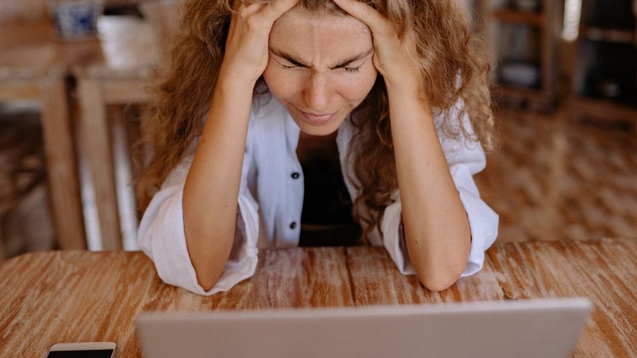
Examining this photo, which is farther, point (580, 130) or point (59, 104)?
point (580, 130)

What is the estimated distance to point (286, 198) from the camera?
117 cm

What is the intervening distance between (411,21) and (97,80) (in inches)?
51.4

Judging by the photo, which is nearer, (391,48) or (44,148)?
(391,48)

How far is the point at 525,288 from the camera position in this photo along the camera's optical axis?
0.83m

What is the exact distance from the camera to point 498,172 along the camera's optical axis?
10.1ft

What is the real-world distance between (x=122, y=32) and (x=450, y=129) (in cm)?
191

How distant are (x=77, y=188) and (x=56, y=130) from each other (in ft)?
0.68

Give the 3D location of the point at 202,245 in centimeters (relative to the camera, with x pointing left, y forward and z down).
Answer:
(16, 87, 9)

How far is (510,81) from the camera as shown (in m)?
4.22

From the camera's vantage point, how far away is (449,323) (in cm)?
50

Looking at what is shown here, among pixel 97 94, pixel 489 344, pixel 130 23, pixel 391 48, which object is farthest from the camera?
pixel 130 23

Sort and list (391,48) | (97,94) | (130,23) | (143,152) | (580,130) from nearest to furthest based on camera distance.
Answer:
(391,48), (143,152), (97,94), (130,23), (580,130)

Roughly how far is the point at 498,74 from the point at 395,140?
3.61m

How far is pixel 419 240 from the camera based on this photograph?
33.9 inches

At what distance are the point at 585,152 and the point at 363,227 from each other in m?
2.54

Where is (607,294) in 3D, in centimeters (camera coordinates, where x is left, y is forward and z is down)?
(-37, 80, 15)

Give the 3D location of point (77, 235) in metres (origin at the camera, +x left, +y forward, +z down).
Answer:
(0.79, 2.09, 0.19)

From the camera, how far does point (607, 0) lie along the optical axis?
3.61 m

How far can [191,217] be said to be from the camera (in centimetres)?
90

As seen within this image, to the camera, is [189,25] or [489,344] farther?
[189,25]

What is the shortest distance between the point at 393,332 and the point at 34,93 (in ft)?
5.72

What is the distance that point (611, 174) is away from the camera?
3005 millimetres
